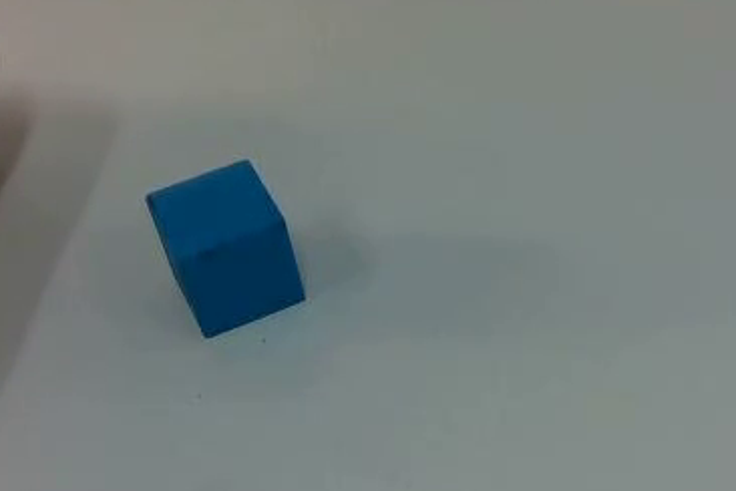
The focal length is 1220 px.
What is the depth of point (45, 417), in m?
0.532
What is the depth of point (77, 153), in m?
0.650
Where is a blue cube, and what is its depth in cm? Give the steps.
Position in the image: (220, 222)
Edges: (201, 175), (256, 318)
Span in pixels = √((256 − 201)² + (318 − 175)²) = 153 px
Physical span ≈ 6.7 cm
Distance from the camera = focal length × physical span ÷ span in pixels = 1220 × 6.7 ÷ 153 = 53.4 cm
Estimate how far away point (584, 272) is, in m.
0.561
